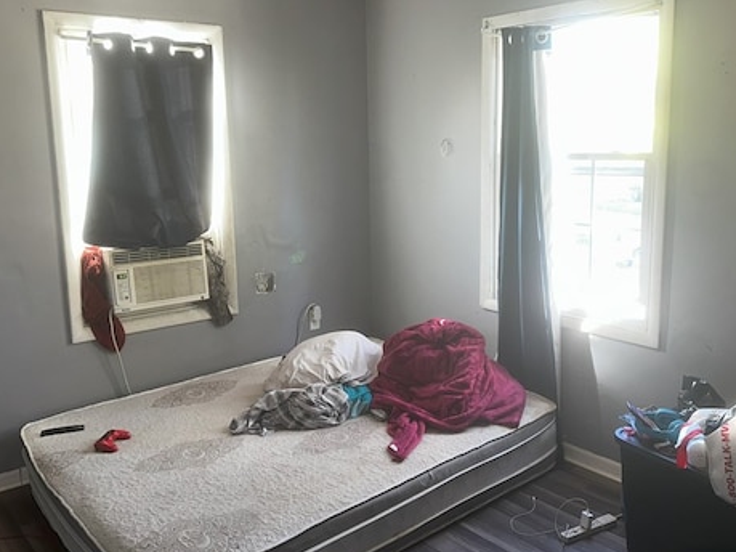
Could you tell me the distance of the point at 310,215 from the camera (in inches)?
158

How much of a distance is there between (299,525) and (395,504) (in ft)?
1.28

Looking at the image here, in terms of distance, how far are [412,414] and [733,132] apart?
1666 mm

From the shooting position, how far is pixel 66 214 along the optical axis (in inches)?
129

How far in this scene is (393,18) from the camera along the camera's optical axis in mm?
3870

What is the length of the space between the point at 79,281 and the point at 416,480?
5.91ft

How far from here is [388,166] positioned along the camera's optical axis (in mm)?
4071

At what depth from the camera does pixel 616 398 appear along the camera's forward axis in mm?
3067

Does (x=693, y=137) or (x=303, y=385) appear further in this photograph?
(x=303, y=385)

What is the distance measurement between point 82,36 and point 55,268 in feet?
3.38

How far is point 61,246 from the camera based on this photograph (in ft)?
10.8

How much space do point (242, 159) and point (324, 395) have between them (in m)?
1.36

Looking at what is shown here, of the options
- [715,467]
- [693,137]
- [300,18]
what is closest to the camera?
[715,467]

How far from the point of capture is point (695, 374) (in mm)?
2749

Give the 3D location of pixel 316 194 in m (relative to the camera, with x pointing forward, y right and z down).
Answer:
(4.02, -0.28, -0.45)

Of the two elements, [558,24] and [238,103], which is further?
[238,103]

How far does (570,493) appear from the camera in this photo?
119 inches

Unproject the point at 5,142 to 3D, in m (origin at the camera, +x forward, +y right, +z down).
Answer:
(3.09, -1.50, -0.56)

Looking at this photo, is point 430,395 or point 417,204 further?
point 417,204

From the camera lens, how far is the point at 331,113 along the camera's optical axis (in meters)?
4.01

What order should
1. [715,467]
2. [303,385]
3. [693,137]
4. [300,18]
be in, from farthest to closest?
[300,18] > [303,385] > [693,137] > [715,467]

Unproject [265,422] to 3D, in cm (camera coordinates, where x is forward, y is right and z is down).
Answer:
(305, -43, 61)

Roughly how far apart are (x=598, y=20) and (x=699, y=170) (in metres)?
0.77
